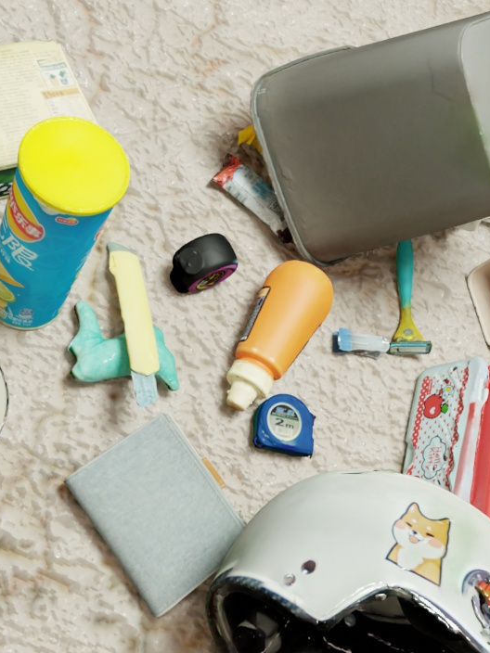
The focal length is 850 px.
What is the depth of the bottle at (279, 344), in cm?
76.8
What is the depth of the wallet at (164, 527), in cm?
68.1
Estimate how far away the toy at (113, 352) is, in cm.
71.9
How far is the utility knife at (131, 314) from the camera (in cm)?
71.4
